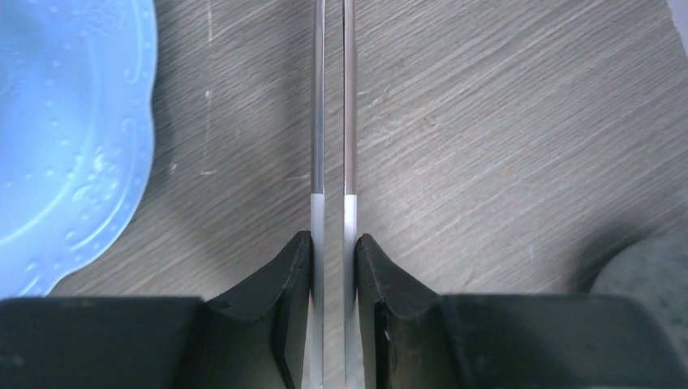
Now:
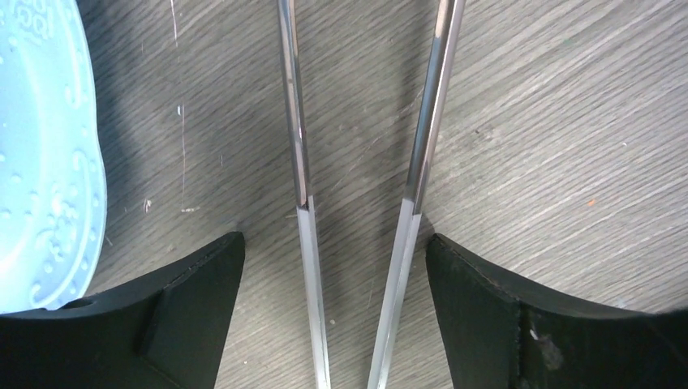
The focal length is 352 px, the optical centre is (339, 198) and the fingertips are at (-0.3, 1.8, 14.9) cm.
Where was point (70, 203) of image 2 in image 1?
[112, 160]
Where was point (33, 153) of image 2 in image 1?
[84, 121]
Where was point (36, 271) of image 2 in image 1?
[72, 220]
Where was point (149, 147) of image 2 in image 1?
[180, 121]
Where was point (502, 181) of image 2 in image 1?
[444, 155]
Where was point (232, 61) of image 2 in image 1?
[251, 60]
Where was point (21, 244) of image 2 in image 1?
[59, 197]
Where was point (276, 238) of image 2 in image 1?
[277, 197]
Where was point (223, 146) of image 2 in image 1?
[239, 122]
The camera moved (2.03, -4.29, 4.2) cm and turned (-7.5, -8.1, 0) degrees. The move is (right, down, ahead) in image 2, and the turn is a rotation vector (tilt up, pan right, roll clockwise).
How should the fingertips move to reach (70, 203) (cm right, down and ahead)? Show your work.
In image 1: (112, 160)
Lens distortion: small
Corrected for the turn = (112, 160) rotated by (7.5, 8.1, 0) degrees = (173, 117)
Parallax in x = 173 - 70 = 103 px
Pixels from centre = 173 - 339 = -166 px
Depth = (focal length × move right - pixels from centre × move ahead) / parallax = (352 × 2.03 - (-166) × 4.2) / 103 = (714.56 - (-697.2)) / 103 = 1411.76 / 103 = 13.7 cm
Right of the camera = (x - centre x) × depth / focal length = (70 - 339) × 13.7 / 352 = -10.5 cm
Down from the camera = (y - centre y) × depth / focal length = (203 - 198) × 13.7 / 352 = 0.2 cm
From the fingertips = (right, down, depth) - fingertips = (-10.5, 0.2, 13.7) - (-0.3, 1.8, 14.9) = (-10.2, -1.6, -1.2) cm
Between the fingers? no
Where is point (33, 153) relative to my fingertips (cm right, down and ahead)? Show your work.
In image 1: (84, 121)
Lens distortion: small
Corrected for the turn = (84, 121) rotated by (7.5, 8.1, 0) degrees = (146, 80)
Parallax in x = 146 - 33 = 113 px
Pixels from centre = 146 - 339 = -193 px
Depth = (focal length × move right - pixels from centre × move ahead) / parallax = (352 × 2.03 - (-193) × 4.2) / 113 = (714.56 - (-810.6)) / 113 = 1525.16 / 113 = 13.5 cm
Right of the camera ≈ -11.9 cm
Down from the camera ≈ -1.8 cm
From the fingertips = (right, down, depth) - fingertips = (-11.9, -1.8, 13.5) - (-0.3, 1.8, 14.9) = (-11.6, -3.6, -1.4) cm
Between the fingers? no
